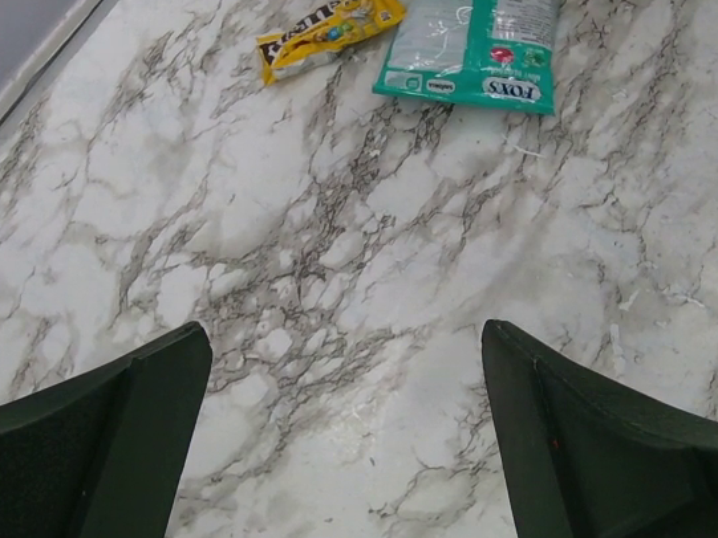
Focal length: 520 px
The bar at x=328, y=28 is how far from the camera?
16.2 in.

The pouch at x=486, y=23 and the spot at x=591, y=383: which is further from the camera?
The pouch at x=486, y=23.

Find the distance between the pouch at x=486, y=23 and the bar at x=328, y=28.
4.8 in.

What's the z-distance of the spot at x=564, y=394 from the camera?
3.6 in.

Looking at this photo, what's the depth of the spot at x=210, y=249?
17.5 in.

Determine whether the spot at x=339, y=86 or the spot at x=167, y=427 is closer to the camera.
The spot at x=167, y=427.

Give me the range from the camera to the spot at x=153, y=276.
17.8 in.

